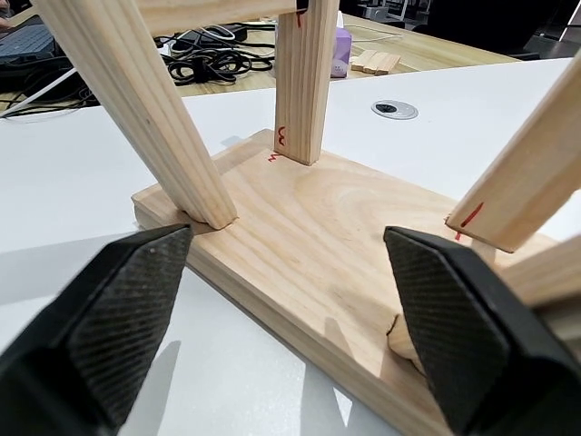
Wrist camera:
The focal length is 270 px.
Operator: closer to camera: the point at (366, 270) or the point at (313, 90)?
Robot: The point at (366, 270).
Operator: Please tell me the depth of the point at (327, 52) as seen from the camera. Use inches.
Robot: 7.2 inches.
Operator: Checking: how far is the point at (362, 225) from my camera right now? Use inches.
Robot: 7.0 inches.
Operator: how far away is the point at (397, 328) from the camera in this shot
Use inches.
Robot: 4.8 inches.
Operator: What distance separates the point at (286, 231) from the camera? Use inches.
Robot: 6.7 inches.
